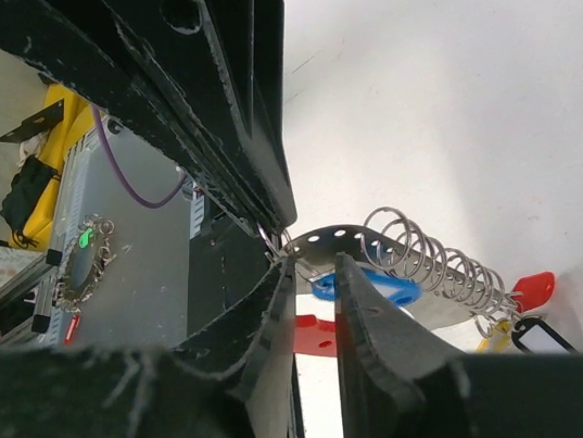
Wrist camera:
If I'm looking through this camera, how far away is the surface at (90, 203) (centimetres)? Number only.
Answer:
87.0
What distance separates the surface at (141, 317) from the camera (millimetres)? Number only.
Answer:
617
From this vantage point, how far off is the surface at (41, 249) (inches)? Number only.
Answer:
98.3
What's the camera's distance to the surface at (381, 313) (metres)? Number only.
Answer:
0.094
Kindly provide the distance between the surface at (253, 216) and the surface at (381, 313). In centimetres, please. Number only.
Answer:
6.9
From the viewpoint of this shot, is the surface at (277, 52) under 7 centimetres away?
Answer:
No.
